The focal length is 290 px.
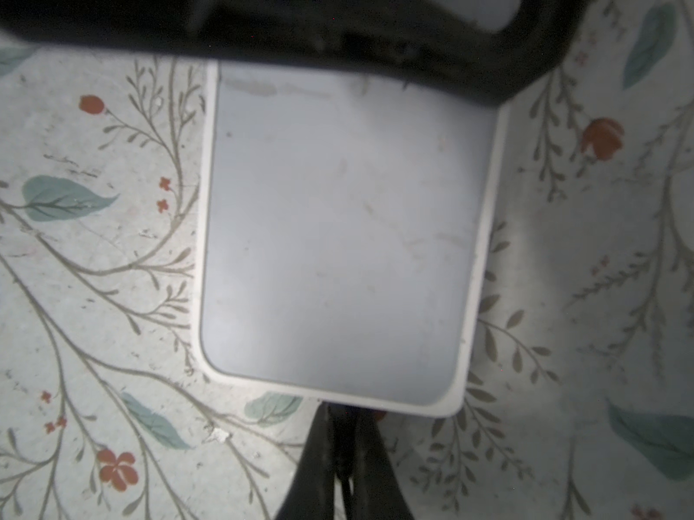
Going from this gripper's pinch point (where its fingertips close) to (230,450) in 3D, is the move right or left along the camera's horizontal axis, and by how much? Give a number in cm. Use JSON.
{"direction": "left", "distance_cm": 3.8}

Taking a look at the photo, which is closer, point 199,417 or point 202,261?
point 202,261

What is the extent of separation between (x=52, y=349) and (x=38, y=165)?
5.8 centimetres

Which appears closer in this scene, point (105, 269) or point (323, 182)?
point (323, 182)

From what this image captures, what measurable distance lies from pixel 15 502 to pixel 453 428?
15.9cm

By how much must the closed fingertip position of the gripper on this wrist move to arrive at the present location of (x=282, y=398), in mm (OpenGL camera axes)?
(-20, 5, -3)

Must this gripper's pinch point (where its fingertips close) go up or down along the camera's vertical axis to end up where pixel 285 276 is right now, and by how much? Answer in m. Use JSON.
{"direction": "up", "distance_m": 0.044}

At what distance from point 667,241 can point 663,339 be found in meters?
0.028

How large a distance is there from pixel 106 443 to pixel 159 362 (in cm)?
3.5

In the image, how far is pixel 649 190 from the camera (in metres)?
0.086

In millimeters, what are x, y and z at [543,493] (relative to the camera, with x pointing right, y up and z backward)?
(64, -71, -98)

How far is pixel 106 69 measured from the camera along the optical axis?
0.089 m

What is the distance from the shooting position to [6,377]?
102 millimetres

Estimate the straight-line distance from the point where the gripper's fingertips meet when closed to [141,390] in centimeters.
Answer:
6.9

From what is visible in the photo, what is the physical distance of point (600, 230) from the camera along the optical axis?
0.088 meters

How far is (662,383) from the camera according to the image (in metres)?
0.092

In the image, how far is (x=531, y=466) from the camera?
0.318ft

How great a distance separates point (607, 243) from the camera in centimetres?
8.8

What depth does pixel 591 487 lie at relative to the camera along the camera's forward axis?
0.097 metres

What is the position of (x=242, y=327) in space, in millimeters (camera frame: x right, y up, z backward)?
(-27, -16, -76)

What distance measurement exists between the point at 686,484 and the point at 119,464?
18.8 cm

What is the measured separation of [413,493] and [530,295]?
72 millimetres

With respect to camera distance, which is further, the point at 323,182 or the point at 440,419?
the point at 440,419

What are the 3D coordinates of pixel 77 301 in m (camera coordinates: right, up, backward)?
(-0.091, -0.013, -0.098)

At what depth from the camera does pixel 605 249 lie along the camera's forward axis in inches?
3.49
